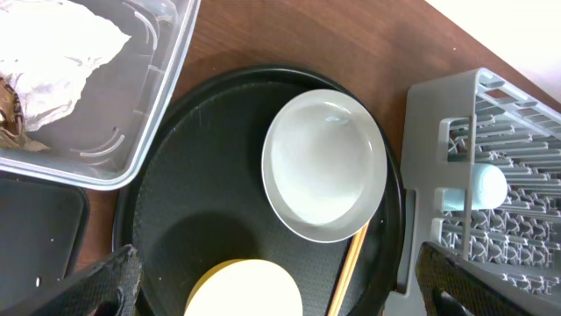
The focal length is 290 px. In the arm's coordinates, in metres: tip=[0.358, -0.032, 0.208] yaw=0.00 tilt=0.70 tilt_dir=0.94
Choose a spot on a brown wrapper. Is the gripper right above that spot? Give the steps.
Brown wrapper: at (14, 140)
Going straight down, the gripper lands at: (185, 208)
Offset right in the image ~ -0.129 m
Offset up in the image ~ 0.055 m
Image right, in the arm's axes = (cos(yaw), sin(yaw)) = (cos(0.00), sin(0.00)) = (1.000, 0.000)
Image up, in the arm's axes = (-sin(yaw), cos(yaw)) = (0.000, 1.000)
Move = offset right * image right + offset up * image up = -0.129 * (1.000, 0.000) + 0.055 * (0.000, 1.000) = (-0.129, 0.055) m
Goal = tip + move = (0.358, -0.032) + (-0.129, 0.055) = (0.229, 0.023) m
Length of the move = sqrt((-0.129)**2 + 0.055**2) = 0.140 m
Lined up (within 0.02 m)? 0.140 >= 0.02, so no
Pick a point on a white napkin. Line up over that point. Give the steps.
White napkin: at (61, 40)
Going straight down, the gripper lands at: (185, 208)
Offset right in the image ~ -0.105 m
Offset up in the image ~ 0.136 m
Image right, in the arm's axes = (cos(yaw), sin(yaw)) = (cos(0.00), sin(0.00)) = (1.000, 0.000)
Image up, in the arm's axes = (-sin(yaw), cos(yaw)) = (0.000, 1.000)
Move = offset right * image right + offset up * image up = -0.105 * (1.000, 0.000) + 0.136 * (0.000, 1.000) = (-0.105, 0.136) m
Goal = tip + move = (0.358, -0.032) + (-0.105, 0.136) = (0.253, 0.104) m
Length of the move = sqrt((-0.105)**2 + 0.136**2) = 0.172 m
Lined up to begin with (within 0.02 m)? 0.172 >= 0.02, so no
